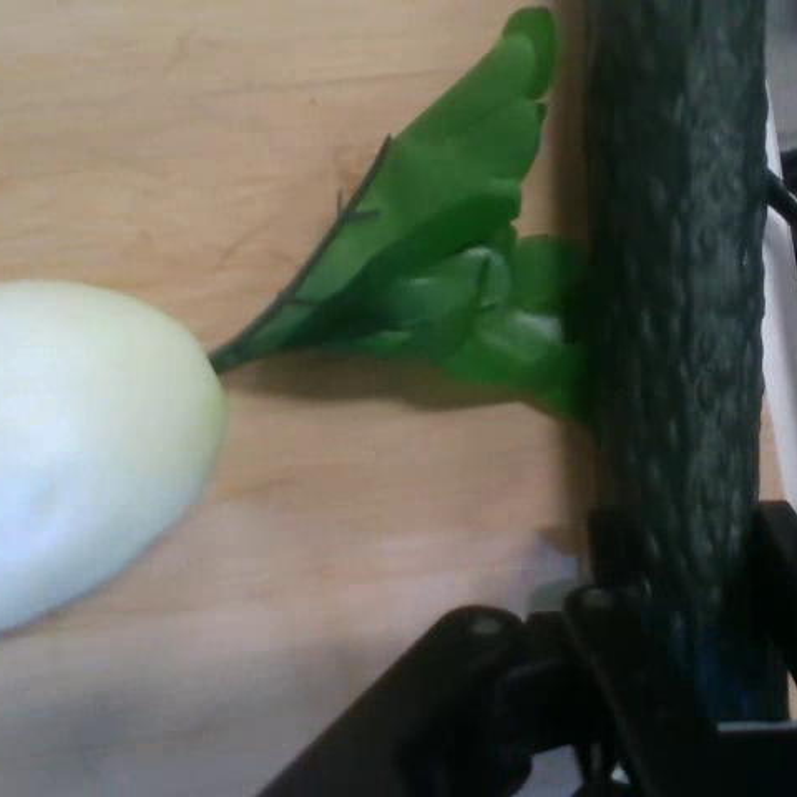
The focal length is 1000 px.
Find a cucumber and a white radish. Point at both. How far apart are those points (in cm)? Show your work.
Cucumber: pixel (674, 334), depth ≈ 17.8 cm
White radish: pixel (70, 439), depth ≈ 16.2 cm
Gap across the image ≈ 10.1 cm
Depth gap = 17.8 − 16.2 = 1.6 cm
Distance = √(gap across the image² + depth gap²) = √(10.1² + 1.6²) = 10.2 cm
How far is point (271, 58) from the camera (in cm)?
21.7
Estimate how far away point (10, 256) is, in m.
0.206
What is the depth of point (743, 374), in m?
0.179
